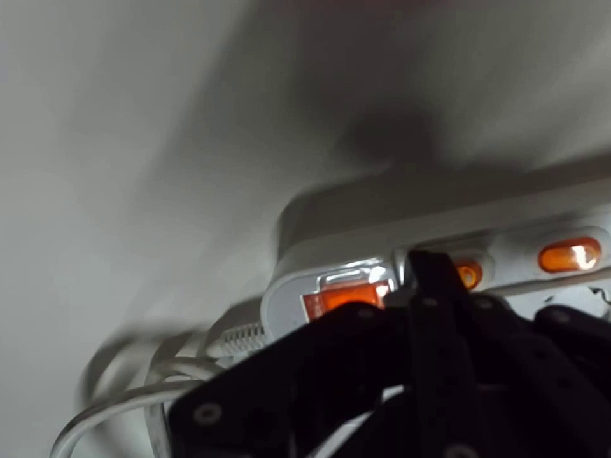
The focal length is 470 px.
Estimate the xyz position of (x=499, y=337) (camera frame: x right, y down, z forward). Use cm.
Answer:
(4.4, 2.5, 10.4)

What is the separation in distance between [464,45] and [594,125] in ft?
0.205

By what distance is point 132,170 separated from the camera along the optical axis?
0.212 meters

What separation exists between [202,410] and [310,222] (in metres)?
0.128

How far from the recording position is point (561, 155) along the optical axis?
18.5cm

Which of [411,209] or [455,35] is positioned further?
[411,209]

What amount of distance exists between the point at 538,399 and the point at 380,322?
44 millimetres

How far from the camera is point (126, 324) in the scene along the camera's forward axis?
23.9 centimetres

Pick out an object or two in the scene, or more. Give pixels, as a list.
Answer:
- red-orange master switch (349, 298)
- end rocker (469, 275)

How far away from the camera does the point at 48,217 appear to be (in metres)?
0.225

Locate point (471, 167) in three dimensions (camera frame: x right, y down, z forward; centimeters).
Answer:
(7.0, -2.6, 19.2)

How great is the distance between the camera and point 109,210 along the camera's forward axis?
0.722ft

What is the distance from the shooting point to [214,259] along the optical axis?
22.1 cm

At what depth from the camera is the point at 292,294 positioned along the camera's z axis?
0.177 meters

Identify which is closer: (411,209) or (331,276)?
(331,276)

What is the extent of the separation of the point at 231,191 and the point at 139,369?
0.357 ft

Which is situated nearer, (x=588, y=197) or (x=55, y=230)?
(x=588, y=197)

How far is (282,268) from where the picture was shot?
185 millimetres
